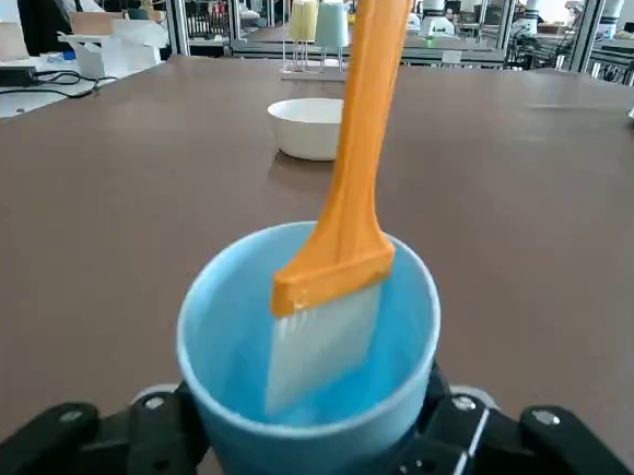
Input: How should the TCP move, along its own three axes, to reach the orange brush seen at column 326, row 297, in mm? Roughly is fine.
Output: Right 4mm, up 36mm and back 41mm
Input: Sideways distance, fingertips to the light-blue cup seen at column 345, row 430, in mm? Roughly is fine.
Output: Right 9mm
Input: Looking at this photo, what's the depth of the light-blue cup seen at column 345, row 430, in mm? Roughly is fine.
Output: Around 83mm
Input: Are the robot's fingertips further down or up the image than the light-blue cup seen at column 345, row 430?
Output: Up
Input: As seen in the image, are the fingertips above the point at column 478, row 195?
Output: No
